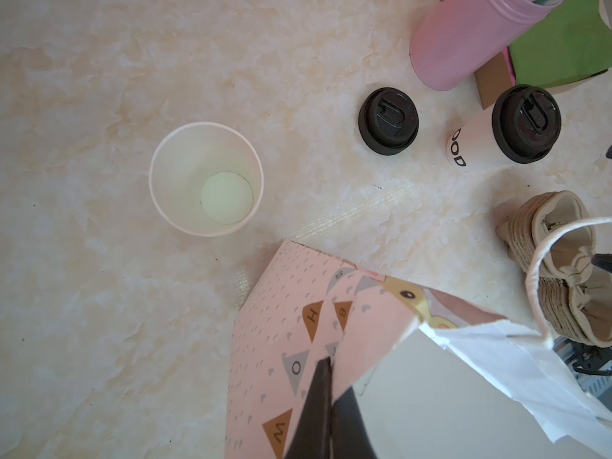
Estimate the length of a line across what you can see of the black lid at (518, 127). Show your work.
Actual size ≈ 8.4 cm
Opposite edges: (495, 139), (558, 107)
Size in the image = √((558 − 495)² + (139 − 107)²) = 71 px
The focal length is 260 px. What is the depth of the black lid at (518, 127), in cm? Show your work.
Depth = focal length × actual size / size in the image = 260 × 8.4 / 71 = 30.8 cm
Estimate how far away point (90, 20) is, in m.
0.306
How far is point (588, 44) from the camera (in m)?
0.429
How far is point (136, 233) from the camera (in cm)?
30.7
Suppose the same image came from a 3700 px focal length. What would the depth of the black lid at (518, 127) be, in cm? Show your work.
Depth = focal length × actual size / size in the image = 3700 × 8.4 / 71 = 437.7 cm
